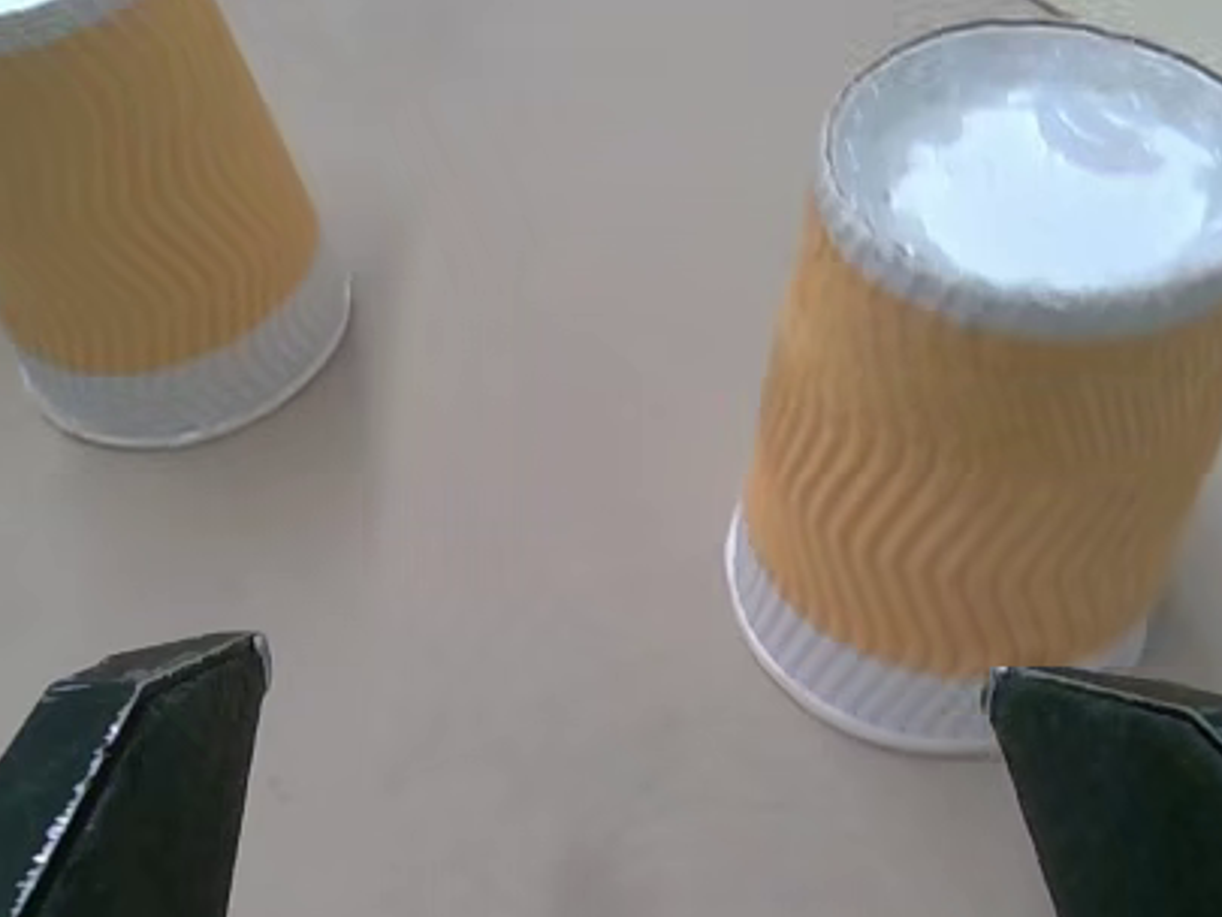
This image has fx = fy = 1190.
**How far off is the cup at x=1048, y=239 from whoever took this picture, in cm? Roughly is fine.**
14 cm

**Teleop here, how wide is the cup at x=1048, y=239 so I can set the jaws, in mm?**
58 mm

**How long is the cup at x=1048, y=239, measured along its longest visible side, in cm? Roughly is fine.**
10 cm

